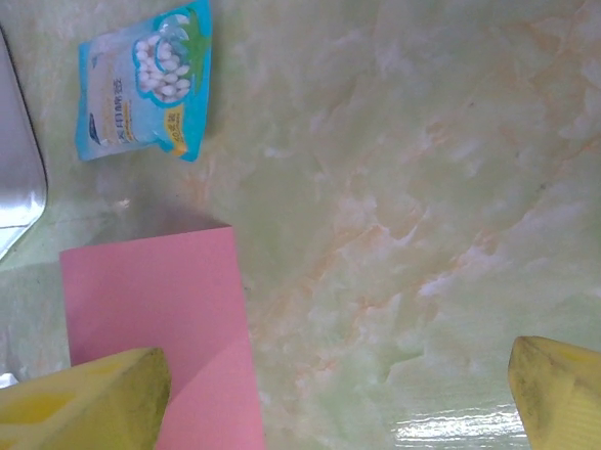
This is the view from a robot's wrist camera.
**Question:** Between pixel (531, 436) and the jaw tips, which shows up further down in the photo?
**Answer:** Pixel (531, 436).

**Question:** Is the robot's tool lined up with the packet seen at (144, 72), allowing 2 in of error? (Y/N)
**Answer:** N.

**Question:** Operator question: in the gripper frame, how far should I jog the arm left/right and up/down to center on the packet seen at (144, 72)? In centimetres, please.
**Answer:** left 11.5 and up 4.5

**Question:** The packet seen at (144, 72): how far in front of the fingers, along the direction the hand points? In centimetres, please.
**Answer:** 18.3

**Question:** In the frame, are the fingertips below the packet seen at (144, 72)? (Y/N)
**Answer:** Y.

